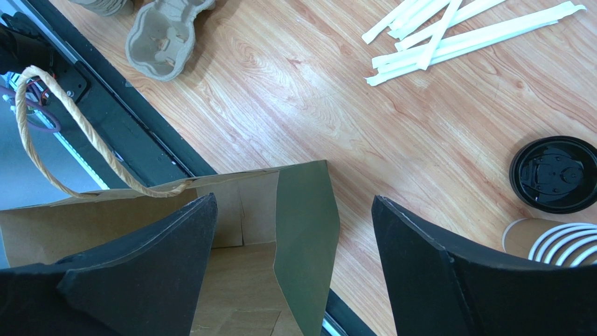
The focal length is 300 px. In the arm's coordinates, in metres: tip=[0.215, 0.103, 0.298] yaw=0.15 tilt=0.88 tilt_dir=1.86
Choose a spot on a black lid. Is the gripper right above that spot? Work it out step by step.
Black lid: pixel (553, 173)
Going straight down, the gripper lands at: (331, 176)
Offset right in the picture: about 0.268 m
Offset up in the picture: about 0.003 m
Picture right, in the arm's axes = (cos(yaw), sin(yaw)) = (cos(0.15), sin(0.15)) = (0.989, 0.149)
Picture up, in the arm's axes = (-sin(yaw), cos(yaw)) = (-0.149, 0.989)
Move = offset right * picture right + offset up * picture up = 0.268 * (0.989, 0.149) + 0.003 * (-0.149, 0.989) = (0.265, 0.043) m
New position = tip + move = (0.215, 0.103) + (0.265, 0.043) = (0.480, 0.146) m
Length of the move = sqrt(0.265^2 + 0.043^2) = 0.268 m
Lined up (within 0.02 m)? 0.268 >= 0.02, so no
